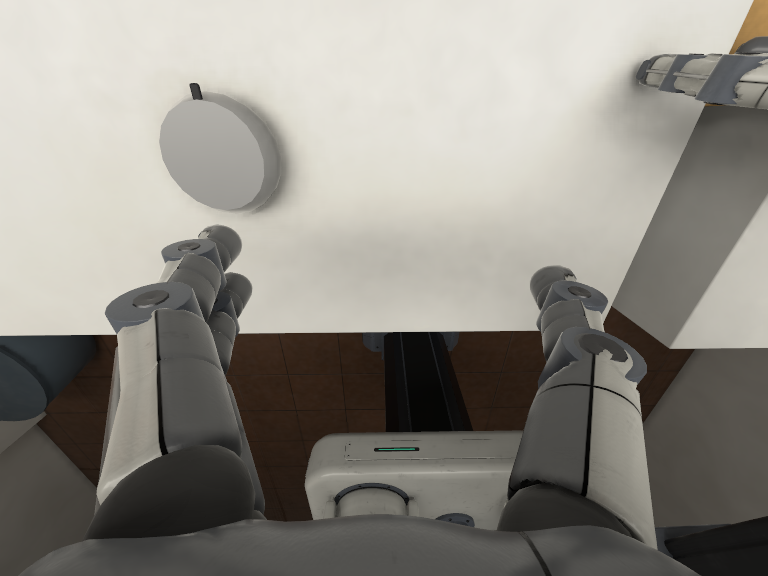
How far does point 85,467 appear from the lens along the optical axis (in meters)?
2.225

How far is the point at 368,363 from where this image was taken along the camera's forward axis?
5.678 ft

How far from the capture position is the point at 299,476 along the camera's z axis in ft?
7.653

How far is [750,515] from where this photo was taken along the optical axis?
1459 mm

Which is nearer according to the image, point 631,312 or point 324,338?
point 631,312

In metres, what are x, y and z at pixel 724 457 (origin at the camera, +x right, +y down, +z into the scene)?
(1.918, 0.955, 1.568)

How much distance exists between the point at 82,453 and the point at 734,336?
3482 mm

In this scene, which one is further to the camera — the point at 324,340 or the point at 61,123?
the point at 324,340

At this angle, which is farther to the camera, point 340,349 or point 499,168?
point 340,349

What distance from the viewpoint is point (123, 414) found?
45 millimetres

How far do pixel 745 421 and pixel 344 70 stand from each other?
8.144 feet

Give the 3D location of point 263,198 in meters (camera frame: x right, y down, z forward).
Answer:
(-0.096, -0.072, 0.223)

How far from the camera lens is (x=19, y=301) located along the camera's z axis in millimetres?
287

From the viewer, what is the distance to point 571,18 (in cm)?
18.8

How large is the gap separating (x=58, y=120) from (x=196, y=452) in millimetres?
318

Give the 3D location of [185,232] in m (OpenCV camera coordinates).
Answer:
(-0.182, -0.051, 0.255)

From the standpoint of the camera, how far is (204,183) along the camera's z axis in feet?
0.683

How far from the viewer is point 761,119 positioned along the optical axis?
0.240m

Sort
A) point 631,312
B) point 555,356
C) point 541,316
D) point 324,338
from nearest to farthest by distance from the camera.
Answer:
point 555,356 → point 541,316 → point 631,312 → point 324,338

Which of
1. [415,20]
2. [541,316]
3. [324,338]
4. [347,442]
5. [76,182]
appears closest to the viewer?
[541,316]

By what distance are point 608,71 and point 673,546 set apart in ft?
1.339

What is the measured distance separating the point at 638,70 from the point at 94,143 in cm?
41.2

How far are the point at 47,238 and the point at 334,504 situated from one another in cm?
55.6
